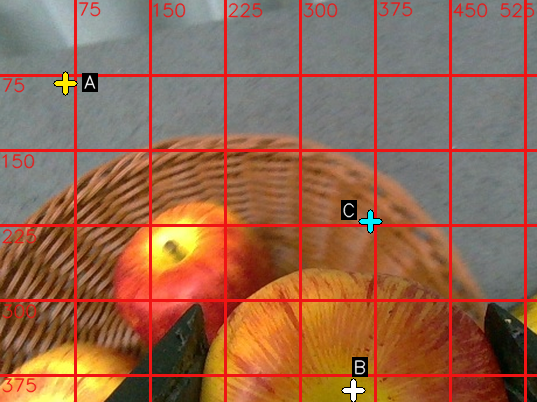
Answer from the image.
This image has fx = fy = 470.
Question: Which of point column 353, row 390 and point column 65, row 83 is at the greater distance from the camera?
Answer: Point column 65, row 83

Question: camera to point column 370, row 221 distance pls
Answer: ~22.6 centimeters

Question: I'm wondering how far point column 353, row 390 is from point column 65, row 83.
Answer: ~41.9 centimeters

